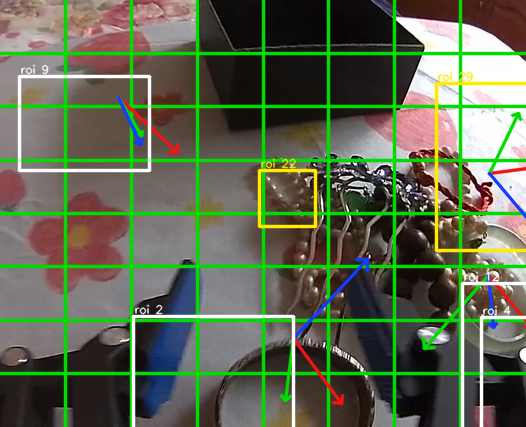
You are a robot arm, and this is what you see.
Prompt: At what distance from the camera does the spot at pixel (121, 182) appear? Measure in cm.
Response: 18.3 cm

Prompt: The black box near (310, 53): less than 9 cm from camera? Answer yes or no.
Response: no

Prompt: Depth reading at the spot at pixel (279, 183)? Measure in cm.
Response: 19.2 cm

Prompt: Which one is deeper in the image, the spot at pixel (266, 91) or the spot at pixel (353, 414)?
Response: the spot at pixel (266, 91)

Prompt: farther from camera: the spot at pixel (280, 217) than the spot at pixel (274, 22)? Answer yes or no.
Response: no

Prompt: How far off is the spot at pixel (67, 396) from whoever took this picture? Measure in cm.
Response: 6.4 cm

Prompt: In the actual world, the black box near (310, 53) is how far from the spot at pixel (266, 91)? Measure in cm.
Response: 3.2 cm

